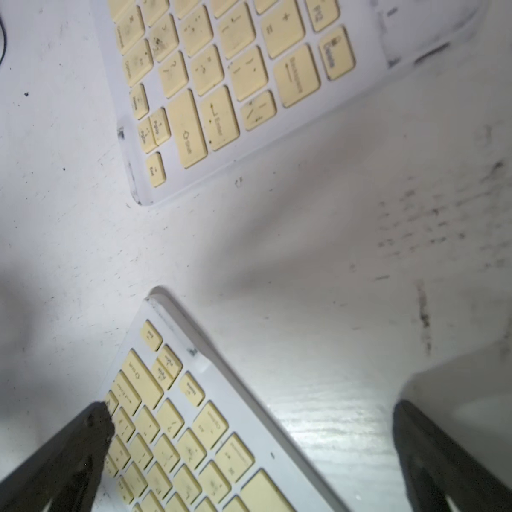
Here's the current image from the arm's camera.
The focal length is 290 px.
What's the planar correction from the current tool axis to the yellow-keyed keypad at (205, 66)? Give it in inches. It's 0.8 in to the left and 3.9 in up in the gripper's frame.
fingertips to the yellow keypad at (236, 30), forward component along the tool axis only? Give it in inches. Close to 3.0 in.
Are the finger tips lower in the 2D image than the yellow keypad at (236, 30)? Yep.
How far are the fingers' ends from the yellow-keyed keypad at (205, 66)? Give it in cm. Roughly 13.0 cm.
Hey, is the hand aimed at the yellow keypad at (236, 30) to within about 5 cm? Nope
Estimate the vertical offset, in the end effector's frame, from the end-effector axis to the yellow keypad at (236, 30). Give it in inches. The up/down offset of the yellow keypad at (236, 30) from the tool axis, in the end effector's frame, is 4.3 in up.
